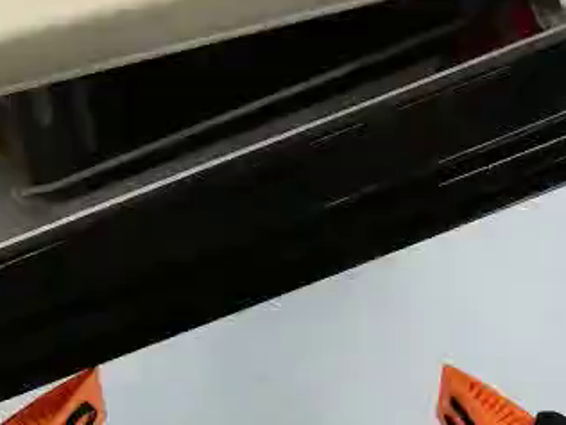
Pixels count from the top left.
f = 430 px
Question: Depth ordering question: the spot at pixel (565, 336) in front of the spot at pixel (300, 9) relative to the camera?
A: No
B: Yes
Answer: A

Question: Camera distance of the spot at pixel (495, 382)?
A: 172.0 cm
B: 89.5 cm
Answer: B

Question: So which is further, the spot at pixel (81, 4) or the spot at pixel (332, 307)?
A: the spot at pixel (81, 4)
B: the spot at pixel (332, 307)
Answer: B

Question: The spot at pixel (300, 9) from the spot at pixel (439, 271), distance?
A: 86.8 cm
B: 311.1 cm
C: 132.8 cm
D: 203.3 cm
Answer: A

Question: How far is the spot at pixel (418, 305) from me, looking through this camera?
A: 90.4 cm
B: 189.5 cm
Answer: A

Question: The spot at pixel (439, 271) is how far from the camera?
A: 91.5 cm
B: 156.9 cm
Answer: A

